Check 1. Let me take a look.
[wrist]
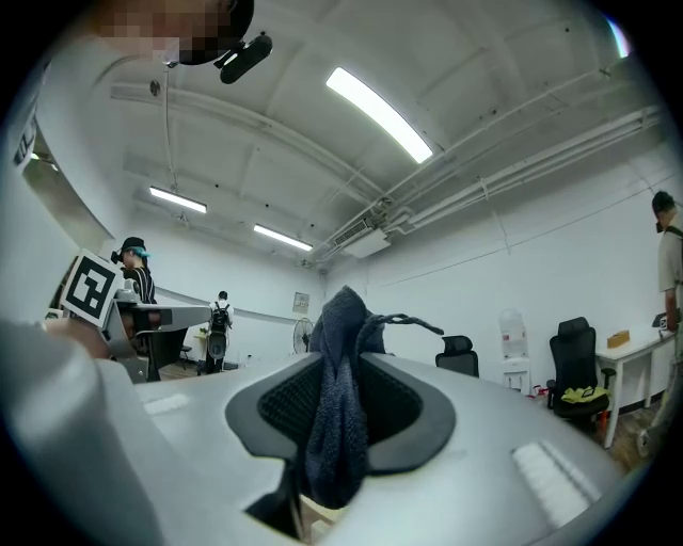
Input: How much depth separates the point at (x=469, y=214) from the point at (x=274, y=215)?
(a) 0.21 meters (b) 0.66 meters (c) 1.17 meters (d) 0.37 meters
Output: c
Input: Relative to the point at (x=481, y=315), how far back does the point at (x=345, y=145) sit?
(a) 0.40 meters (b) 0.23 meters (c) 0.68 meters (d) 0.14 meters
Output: a
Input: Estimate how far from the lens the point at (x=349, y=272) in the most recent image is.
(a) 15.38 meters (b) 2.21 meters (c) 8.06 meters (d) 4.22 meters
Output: d
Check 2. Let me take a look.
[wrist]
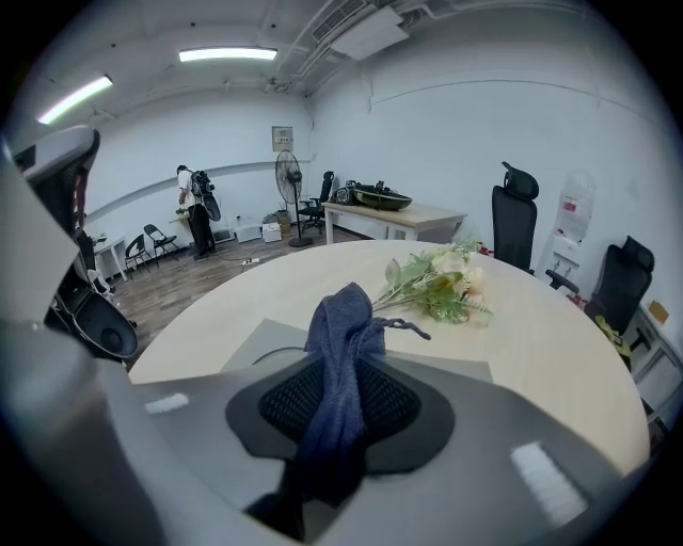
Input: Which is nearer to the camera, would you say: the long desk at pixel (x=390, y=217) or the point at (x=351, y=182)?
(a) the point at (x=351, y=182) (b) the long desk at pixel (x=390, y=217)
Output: b
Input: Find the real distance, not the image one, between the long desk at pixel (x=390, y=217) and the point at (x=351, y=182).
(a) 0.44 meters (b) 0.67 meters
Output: b
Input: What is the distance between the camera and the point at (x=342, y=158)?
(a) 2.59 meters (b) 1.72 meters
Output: a
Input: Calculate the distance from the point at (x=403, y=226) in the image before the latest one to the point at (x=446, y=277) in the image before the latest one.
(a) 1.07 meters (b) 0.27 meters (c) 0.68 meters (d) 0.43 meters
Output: a
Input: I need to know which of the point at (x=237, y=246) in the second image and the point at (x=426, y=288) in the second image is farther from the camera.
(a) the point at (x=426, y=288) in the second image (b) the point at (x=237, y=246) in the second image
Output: b
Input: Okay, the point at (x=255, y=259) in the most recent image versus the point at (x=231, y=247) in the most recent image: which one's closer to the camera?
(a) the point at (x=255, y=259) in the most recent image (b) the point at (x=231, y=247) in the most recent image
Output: a
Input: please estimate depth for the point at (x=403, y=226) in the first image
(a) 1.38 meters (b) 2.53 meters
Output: b
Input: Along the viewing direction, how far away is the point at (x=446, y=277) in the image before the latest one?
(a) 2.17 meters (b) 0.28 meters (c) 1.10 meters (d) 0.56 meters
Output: a
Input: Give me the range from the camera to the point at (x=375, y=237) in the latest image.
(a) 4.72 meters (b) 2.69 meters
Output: b
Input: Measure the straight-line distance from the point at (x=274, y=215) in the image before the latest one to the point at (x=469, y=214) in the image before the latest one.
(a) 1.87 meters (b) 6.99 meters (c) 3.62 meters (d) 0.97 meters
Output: c
